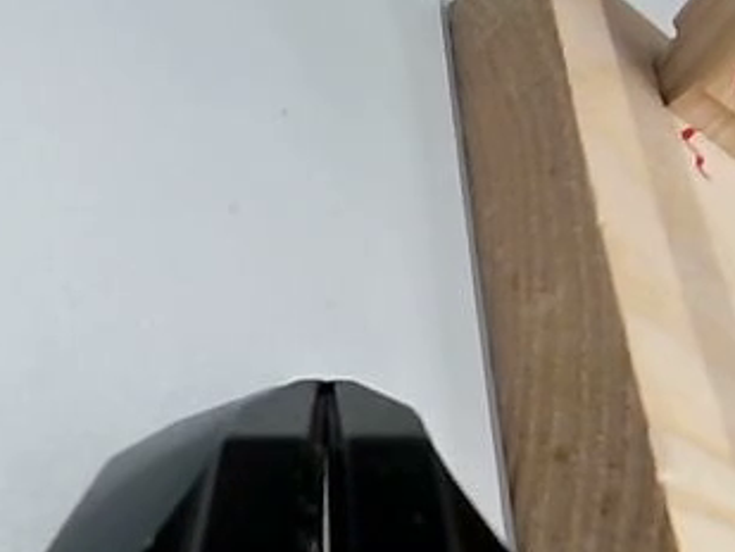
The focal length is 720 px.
quick q: the seat board @ (686,341) under 20 cm from the cam? -> Yep
What's the distance between the spot at pixel (436,248) and the seat board @ (686,341)? -> Roughly 4.8 cm
What's the distance from my viewpoint to the spot at pixel (583,341)? -> Roughly 12.4 cm
Please estimate how far the spot at pixel (583,341) lies from the spot at pixel (612,236). -> Roughly 2.0 cm
What is the depth value of the spot at pixel (612,236)? -> Roughly 13.1 cm
distance from camera to the spot at pixel (236,10)? -> Roughly 14.0 cm
Estimate how far from the lens the spot at pixel (203,367) is. -> Roughly 9.9 cm
How far is the spot at pixel (436,248) from me, looking through this camera? -> Roughly 14.3 cm
